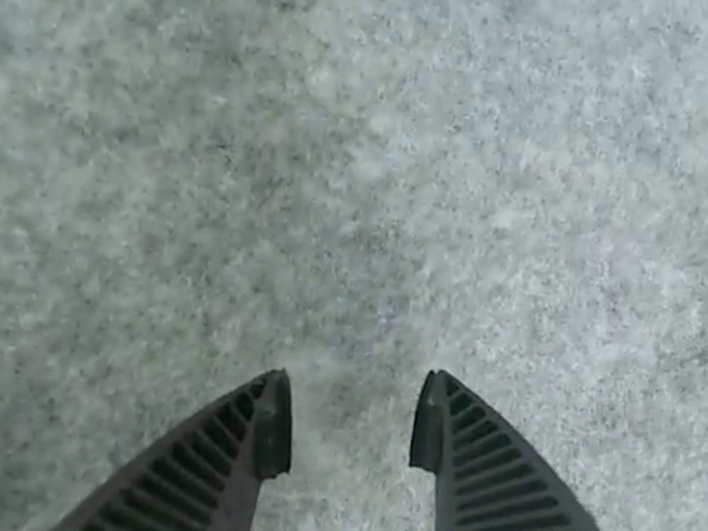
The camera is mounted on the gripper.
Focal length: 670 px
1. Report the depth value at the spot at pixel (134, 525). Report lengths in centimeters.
8.8cm.
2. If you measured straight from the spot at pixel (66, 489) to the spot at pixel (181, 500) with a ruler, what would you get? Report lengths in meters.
0.056m.
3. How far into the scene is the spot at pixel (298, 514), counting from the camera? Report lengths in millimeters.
153mm.
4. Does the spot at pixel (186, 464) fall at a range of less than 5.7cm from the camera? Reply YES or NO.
NO.
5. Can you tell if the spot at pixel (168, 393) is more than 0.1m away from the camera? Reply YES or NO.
YES.
